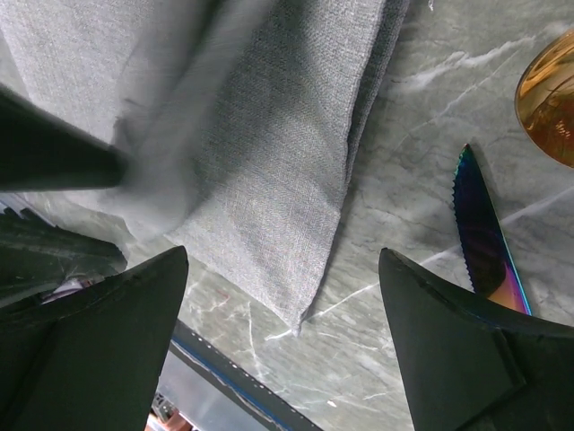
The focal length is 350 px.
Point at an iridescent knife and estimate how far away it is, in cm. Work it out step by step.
Position in the image: (491, 267)
Endpoints: (461, 243), (499, 229)
Size in pixels = √((499 − 461)² + (243 − 229)²) = 40 px
Physical size ≈ 1.5 cm
Depth = focal length × physical size / size in pixels = 350 × 1.5 / 40 = 13.1 cm
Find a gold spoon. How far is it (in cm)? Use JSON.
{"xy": [544, 92], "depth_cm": 8.2}
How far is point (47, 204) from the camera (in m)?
0.465
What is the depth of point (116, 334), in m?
0.092
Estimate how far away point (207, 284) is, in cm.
31.4
